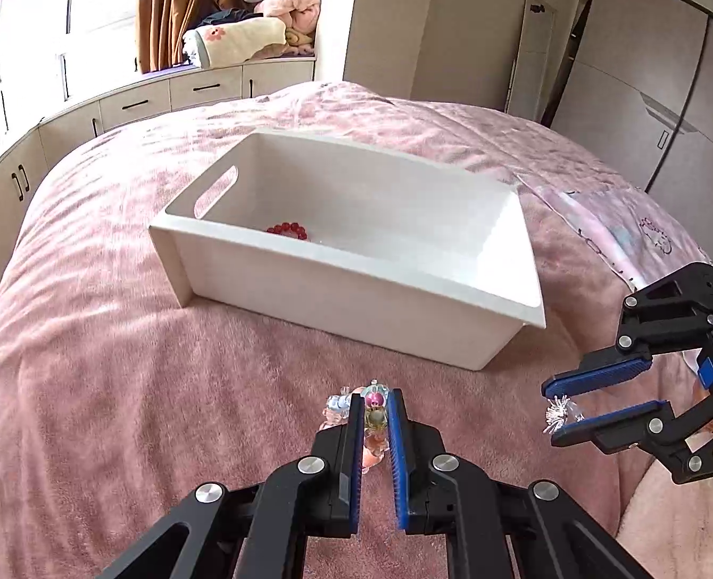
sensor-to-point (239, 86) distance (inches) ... 51.4
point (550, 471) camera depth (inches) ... 7.9
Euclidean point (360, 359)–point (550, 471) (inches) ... 7.5
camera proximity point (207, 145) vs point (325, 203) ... point (325, 203)
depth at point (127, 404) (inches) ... 7.7
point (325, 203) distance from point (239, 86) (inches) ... 55.5
